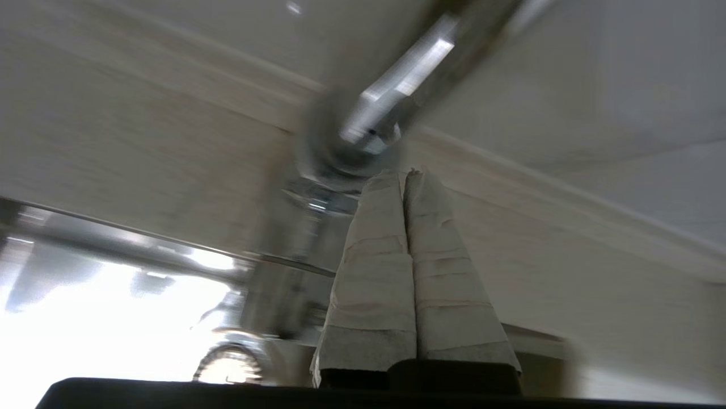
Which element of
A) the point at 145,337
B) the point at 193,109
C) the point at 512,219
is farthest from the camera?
the point at 145,337

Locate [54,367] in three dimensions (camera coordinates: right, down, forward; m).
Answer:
(-0.289, 0.151, 0.349)

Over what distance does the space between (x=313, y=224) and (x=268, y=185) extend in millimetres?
69

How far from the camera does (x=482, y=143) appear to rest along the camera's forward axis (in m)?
0.22

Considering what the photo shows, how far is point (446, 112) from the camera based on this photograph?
0.673 ft

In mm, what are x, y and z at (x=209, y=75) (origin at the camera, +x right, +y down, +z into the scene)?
(-80, -68, 193)

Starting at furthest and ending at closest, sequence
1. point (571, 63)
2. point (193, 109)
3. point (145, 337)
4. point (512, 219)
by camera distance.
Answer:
point (145, 337), point (512, 219), point (193, 109), point (571, 63)

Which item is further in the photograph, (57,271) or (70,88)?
(57,271)

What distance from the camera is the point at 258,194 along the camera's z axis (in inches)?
8.52

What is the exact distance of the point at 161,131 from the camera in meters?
0.20

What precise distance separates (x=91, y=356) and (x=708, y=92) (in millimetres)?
495

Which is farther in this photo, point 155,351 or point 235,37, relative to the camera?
point 155,351

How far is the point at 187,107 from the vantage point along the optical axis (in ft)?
0.69

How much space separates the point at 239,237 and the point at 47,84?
120mm

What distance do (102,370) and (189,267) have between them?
0.403ft

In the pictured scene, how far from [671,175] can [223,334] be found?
1.332ft

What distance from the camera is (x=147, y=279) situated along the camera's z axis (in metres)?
0.38

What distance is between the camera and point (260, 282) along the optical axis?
158 millimetres

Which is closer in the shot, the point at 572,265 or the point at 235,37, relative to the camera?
the point at 235,37

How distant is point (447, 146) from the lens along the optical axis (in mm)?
228

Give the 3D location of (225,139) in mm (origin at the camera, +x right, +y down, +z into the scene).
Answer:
(-79, -39, 214)

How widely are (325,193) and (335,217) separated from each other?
0.01m

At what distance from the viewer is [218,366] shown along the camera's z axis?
0.39 metres
